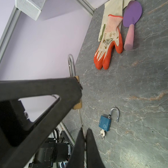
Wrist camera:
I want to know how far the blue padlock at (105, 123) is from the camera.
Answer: 30.5 cm
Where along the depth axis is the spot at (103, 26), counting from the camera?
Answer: 47.6 cm
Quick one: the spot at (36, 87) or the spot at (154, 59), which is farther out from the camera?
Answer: The spot at (154, 59)
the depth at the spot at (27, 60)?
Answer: 55.0 cm
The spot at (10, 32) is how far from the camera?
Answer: 47.6 cm
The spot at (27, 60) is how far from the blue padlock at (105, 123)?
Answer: 52.1 cm
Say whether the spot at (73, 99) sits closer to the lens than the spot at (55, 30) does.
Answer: Yes
